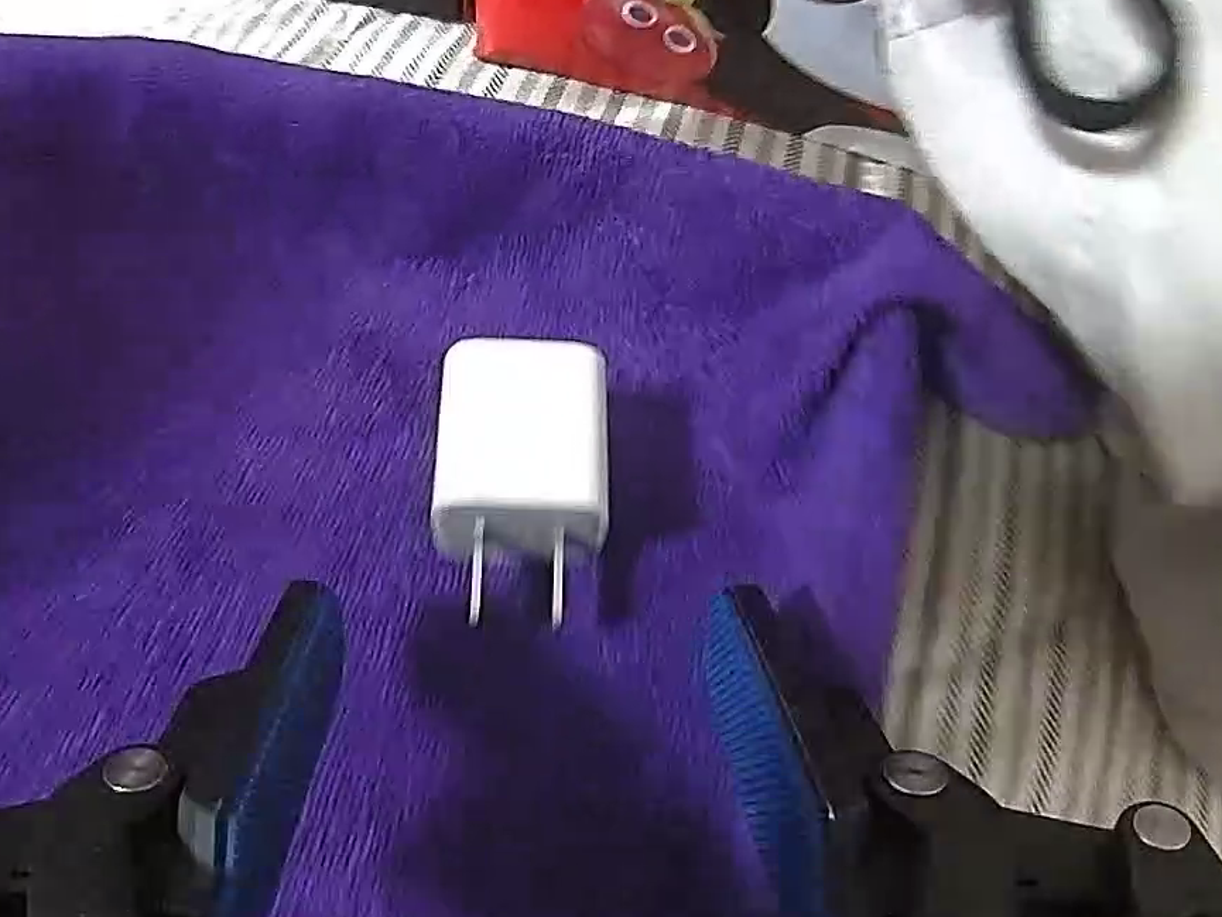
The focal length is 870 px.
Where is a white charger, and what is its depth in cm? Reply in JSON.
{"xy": [519, 404], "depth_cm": 13.6}
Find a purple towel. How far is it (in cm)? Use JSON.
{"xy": [86, 346], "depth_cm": 16.9}
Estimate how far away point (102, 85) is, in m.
0.172
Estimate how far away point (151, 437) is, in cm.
15.9
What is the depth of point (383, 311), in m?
0.173
